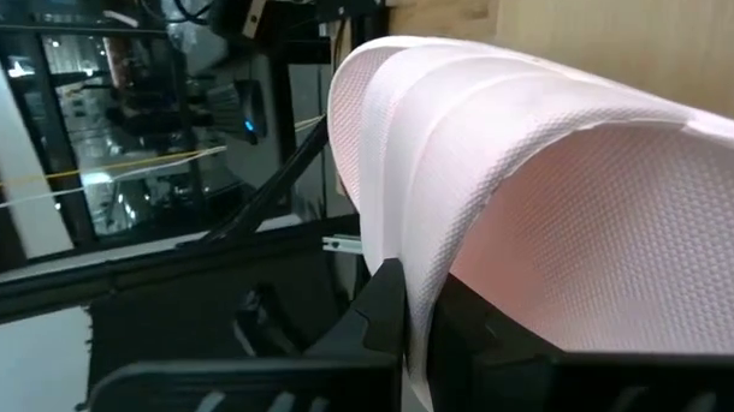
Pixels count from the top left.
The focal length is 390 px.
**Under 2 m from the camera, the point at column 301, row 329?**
yes

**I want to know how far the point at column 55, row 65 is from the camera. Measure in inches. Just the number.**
110.3

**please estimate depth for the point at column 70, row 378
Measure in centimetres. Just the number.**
279.2

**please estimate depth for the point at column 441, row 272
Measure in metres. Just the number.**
0.078

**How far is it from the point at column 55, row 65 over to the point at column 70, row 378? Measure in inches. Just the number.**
88.3

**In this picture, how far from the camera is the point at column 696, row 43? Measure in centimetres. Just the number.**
23.7

